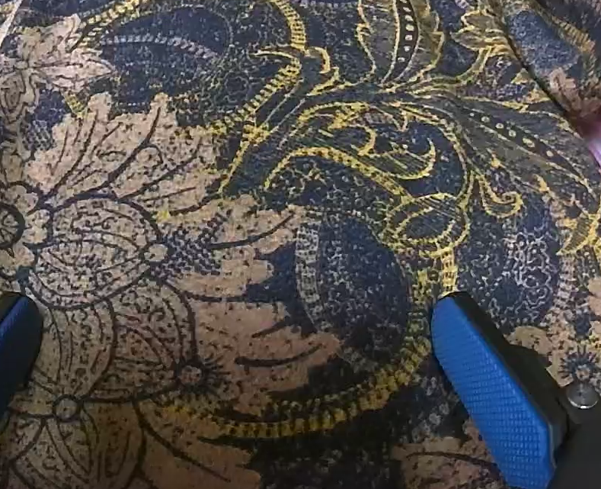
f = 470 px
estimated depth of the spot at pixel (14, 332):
8.5 centimetres
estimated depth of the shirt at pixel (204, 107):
12.7 centimetres
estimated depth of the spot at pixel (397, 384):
10.2 centimetres
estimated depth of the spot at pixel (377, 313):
10.8 centimetres
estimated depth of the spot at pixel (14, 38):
13.4 centimetres
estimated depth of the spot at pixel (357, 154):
12.6 centimetres
